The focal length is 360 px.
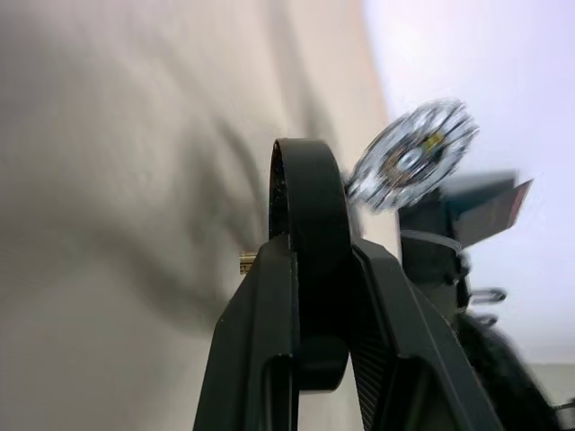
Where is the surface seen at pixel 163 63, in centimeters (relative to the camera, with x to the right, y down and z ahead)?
(-4.2, -5.1, 11.7)

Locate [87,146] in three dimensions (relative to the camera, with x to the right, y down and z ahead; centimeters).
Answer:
(-5.0, -1.8, 8.8)

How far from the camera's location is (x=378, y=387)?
0.06 m

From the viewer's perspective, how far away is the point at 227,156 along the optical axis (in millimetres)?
150

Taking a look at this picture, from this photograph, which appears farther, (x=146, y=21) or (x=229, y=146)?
(x=229, y=146)

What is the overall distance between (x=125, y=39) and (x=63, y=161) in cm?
4.5

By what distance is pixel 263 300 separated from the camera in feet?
0.21

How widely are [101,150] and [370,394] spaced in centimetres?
8.6

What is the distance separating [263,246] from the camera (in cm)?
8.5

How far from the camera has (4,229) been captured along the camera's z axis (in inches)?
2.69

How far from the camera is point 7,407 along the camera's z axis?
0.07 m

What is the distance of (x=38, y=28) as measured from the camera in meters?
0.08

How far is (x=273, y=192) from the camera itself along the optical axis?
0.496 feet

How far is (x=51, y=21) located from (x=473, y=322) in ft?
0.78

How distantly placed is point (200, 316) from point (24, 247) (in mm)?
59

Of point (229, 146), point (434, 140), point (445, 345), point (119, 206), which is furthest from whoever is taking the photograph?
point (434, 140)

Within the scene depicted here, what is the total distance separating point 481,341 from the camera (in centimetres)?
20.1

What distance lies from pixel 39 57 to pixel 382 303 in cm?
9.1

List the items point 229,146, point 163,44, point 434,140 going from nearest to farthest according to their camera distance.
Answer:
point 163,44
point 229,146
point 434,140

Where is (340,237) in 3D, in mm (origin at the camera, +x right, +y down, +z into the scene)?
(12, 5, 82)

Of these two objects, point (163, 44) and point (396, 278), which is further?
point (163, 44)

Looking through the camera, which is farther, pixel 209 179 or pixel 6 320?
pixel 209 179
